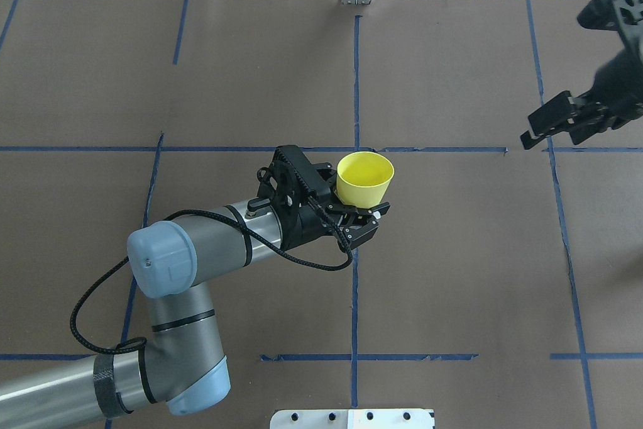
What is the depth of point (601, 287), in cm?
80.0
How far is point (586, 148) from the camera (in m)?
0.896
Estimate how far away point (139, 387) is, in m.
0.504
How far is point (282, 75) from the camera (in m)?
0.963
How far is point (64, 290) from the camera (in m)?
0.790
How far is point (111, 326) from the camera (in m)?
0.766
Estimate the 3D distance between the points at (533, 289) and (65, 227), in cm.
87.8
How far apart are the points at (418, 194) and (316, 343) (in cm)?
33.7
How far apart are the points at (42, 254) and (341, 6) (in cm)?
80.4
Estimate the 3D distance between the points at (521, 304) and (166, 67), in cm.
88.3
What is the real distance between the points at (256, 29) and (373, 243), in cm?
57.0
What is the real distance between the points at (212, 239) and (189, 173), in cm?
46.1
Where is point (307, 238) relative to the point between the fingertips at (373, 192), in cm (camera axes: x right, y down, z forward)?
-8.5, 6.0, -10.2
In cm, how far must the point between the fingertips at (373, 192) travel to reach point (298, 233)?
16.1
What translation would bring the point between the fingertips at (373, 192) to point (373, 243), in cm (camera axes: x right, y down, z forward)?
0.3, 9.3, 17.4
